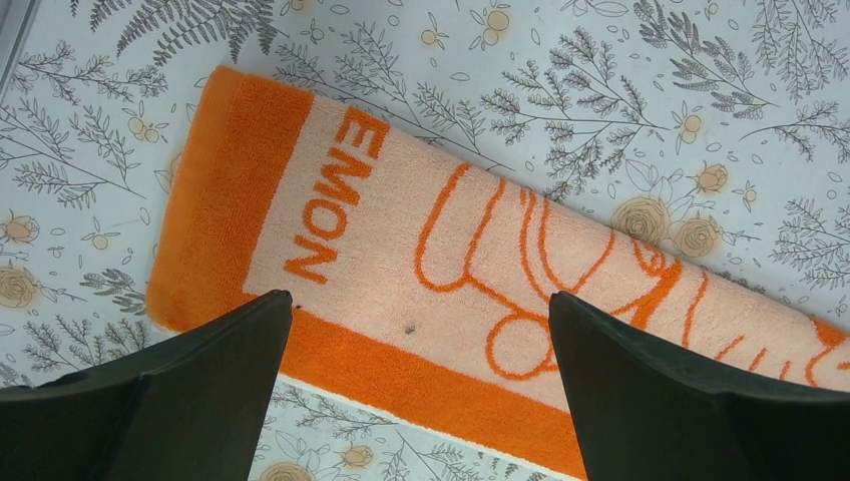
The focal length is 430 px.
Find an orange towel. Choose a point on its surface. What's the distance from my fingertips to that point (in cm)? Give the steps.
Where the fingertips would meet: at (419, 301), depth: about 14.9 cm
Orange towel: at (420, 255), depth: about 26.9 cm
Ahead = object depth - fingertip depth = 26.9 - 14.9 = 12.0 cm
Right of the fingertips: about -0.1 cm
Down from the fingertips: about -1.3 cm
Straight-line distance = sqrt(ahead^2 + right^2 + down^2) = sqrt(12.0^2 + (-0.1)^2 + (-1.3)^2) = 12.1 cm
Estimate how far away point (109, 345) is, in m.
0.282
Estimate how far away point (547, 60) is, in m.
0.261
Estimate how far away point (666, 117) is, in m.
0.270
